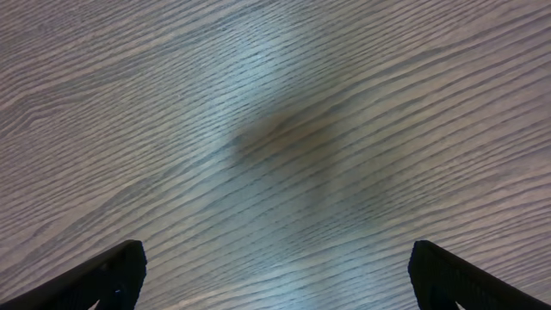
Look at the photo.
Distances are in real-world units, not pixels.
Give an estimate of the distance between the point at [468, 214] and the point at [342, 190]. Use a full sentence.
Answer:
Taking depth into account, the point at [468, 214] and the point at [342, 190] are 11.2 cm apart.
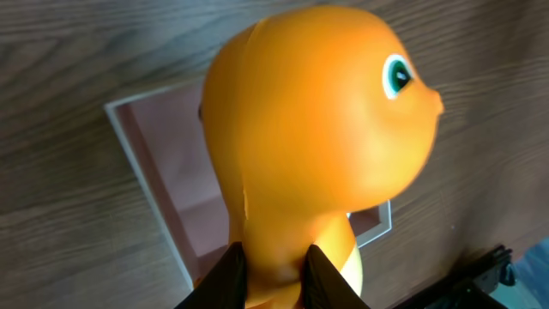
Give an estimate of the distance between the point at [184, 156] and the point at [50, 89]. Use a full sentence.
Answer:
Taking depth into account, the point at [184, 156] and the point at [50, 89] are 11.6 cm apart.
